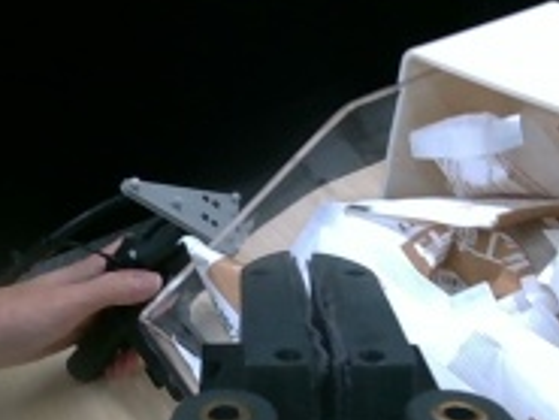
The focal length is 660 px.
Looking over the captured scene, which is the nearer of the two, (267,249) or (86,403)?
(267,249)

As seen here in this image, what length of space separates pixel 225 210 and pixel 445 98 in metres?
0.22

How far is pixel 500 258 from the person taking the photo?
0.614 feet

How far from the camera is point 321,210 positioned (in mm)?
215

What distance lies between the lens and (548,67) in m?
0.19

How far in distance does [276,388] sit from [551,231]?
0.14 m

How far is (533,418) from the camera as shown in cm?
13.6

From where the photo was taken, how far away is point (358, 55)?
2.810ft

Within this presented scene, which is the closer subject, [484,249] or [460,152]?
[484,249]

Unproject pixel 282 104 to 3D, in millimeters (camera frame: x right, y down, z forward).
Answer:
(2, -124, 795)

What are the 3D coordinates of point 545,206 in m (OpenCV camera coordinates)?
(0.077, -0.001, 0.195)

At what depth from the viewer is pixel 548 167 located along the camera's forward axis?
195 millimetres

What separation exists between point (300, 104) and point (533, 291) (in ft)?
2.18

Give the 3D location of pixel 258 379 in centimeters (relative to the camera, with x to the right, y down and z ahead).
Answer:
(-0.3, 2.1, 7.9)

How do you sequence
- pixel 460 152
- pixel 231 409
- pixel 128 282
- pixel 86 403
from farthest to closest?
pixel 86 403 → pixel 128 282 → pixel 460 152 → pixel 231 409

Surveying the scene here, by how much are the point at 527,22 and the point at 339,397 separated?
181mm

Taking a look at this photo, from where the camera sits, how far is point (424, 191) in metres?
0.23

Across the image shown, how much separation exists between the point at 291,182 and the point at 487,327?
0.252 feet

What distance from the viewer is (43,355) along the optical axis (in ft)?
1.38

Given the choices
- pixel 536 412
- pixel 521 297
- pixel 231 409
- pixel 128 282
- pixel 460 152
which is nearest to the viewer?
pixel 231 409

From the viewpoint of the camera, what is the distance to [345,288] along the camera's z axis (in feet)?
0.33

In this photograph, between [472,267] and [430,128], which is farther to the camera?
[430,128]

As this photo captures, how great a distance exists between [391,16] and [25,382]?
0.65m
